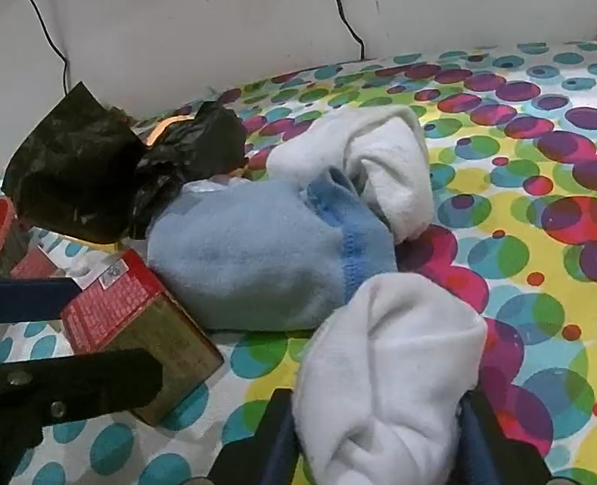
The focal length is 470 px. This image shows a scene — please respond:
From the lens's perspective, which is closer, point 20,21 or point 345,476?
point 345,476

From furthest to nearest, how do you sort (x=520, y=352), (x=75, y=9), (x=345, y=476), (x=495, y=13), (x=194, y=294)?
1. (x=75, y=9)
2. (x=495, y=13)
3. (x=194, y=294)
4. (x=520, y=352)
5. (x=345, y=476)

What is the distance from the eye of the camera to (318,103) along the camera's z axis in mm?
349

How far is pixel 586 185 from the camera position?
0.181 metres

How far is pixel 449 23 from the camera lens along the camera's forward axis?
34.3 cm

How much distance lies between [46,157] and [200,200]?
0.068 metres

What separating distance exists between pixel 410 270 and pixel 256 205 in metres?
0.066

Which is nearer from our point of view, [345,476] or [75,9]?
[345,476]

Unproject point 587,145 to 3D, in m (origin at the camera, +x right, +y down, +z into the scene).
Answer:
(0.146, -0.053, 0.202)

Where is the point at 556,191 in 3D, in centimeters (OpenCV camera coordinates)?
(11.5, -2.5, 18.6)

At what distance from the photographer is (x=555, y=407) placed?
0.381 feet

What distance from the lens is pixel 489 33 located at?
335 mm

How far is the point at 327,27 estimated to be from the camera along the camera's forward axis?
0.383 metres

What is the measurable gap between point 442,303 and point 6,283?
17.4 centimetres

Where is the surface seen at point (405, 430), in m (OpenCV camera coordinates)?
(0.022, 0.040, 0.092)

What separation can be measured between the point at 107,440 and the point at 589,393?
18.3cm

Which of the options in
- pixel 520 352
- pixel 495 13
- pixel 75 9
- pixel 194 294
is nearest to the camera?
pixel 520 352

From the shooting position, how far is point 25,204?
0.543ft

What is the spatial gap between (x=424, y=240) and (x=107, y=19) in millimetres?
439

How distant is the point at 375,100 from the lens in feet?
1.049

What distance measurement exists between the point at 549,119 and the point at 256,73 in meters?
0.293

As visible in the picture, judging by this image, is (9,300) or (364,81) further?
(364,81)

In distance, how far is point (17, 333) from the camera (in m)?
0.268
